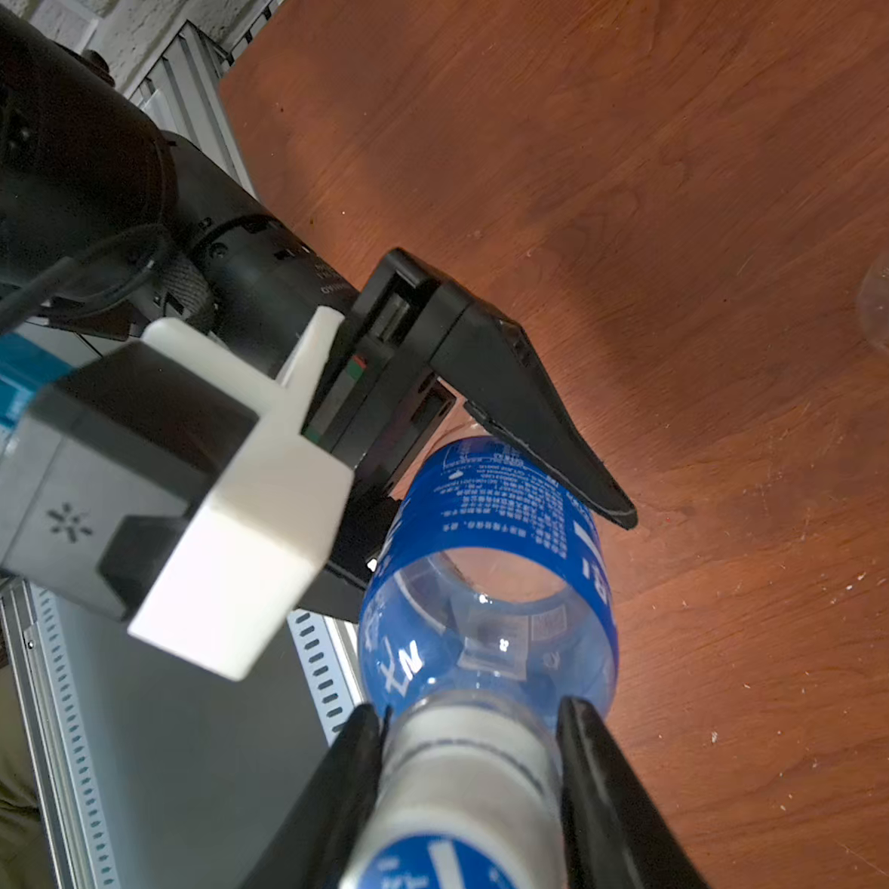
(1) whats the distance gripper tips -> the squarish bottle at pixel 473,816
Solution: approx 3.0 cm
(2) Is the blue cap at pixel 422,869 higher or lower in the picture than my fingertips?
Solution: The blue cap at pixel 422,869 is lower in the picture.
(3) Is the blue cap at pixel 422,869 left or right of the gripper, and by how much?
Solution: Something like 0.7 cm left.
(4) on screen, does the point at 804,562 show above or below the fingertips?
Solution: In the picture, the point at 804,562 is above the fingertips.
